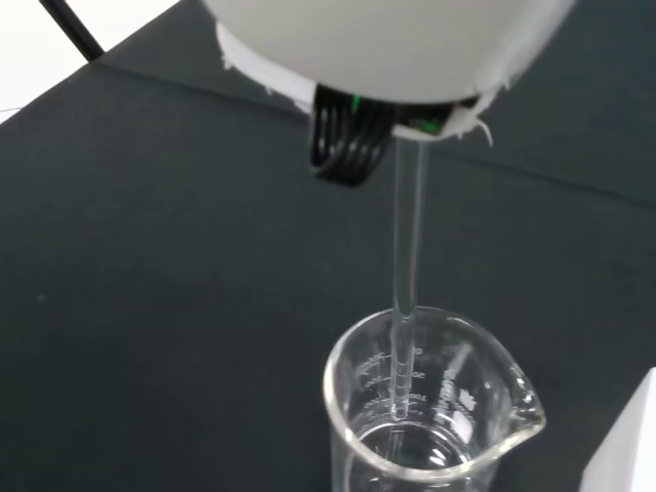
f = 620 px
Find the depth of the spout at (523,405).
21.5 cm

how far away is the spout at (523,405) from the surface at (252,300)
18.8 cm

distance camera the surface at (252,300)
36.5 cm

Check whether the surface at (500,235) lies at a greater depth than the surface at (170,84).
no

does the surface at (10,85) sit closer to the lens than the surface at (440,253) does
no

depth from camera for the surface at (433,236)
40.1 cm

